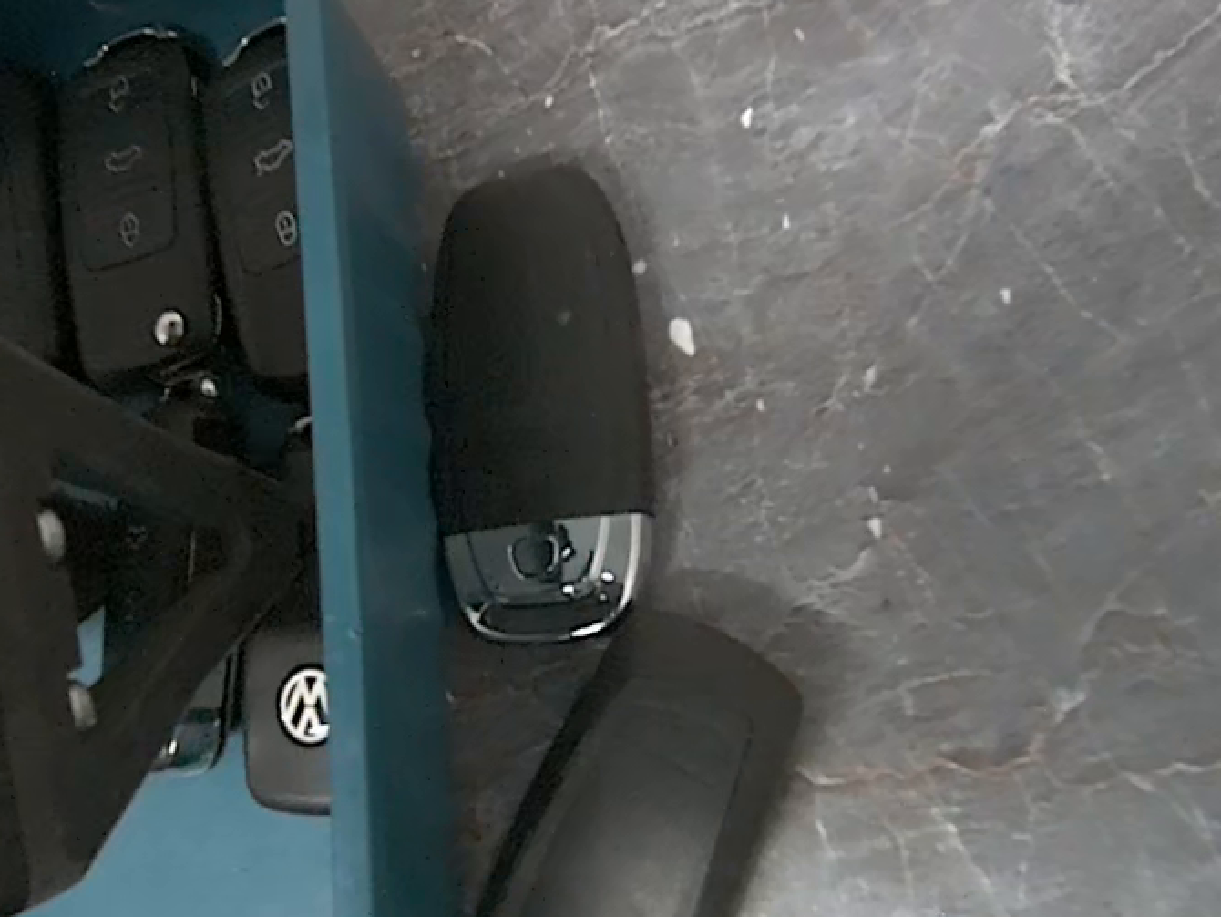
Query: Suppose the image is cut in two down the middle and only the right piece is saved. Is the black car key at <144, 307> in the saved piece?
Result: no
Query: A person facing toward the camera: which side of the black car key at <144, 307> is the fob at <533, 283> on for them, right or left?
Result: left
